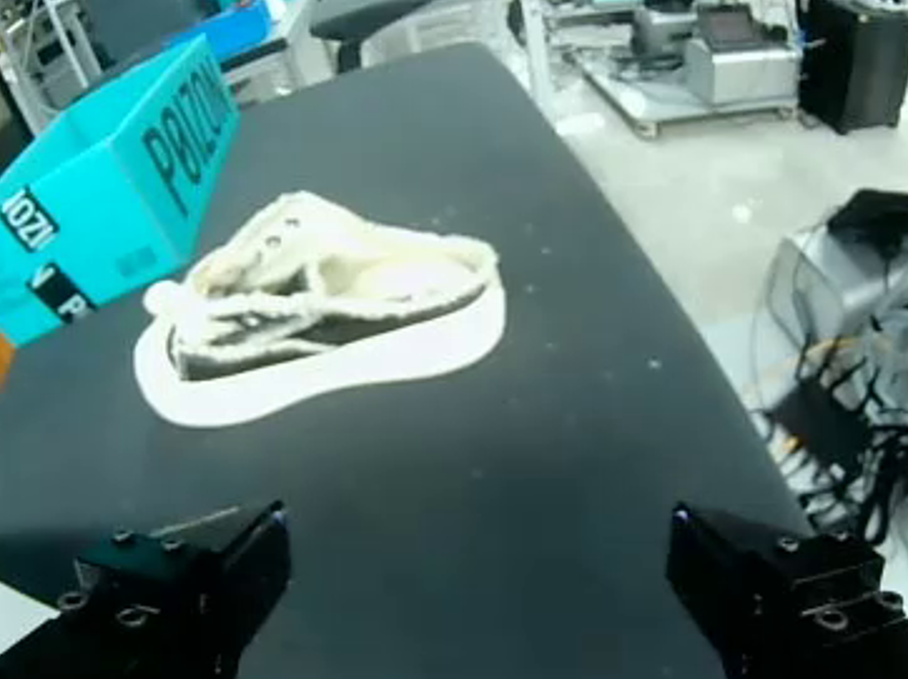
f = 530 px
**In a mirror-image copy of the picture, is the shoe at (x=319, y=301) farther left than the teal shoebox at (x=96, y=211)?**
Yes.

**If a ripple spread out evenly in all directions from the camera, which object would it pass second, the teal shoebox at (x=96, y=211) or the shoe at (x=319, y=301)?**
The teal shoebox.

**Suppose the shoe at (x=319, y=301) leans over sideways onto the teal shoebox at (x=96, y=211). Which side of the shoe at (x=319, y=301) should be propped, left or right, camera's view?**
Left.

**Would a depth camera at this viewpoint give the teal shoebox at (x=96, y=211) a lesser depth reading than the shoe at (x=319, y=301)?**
No.

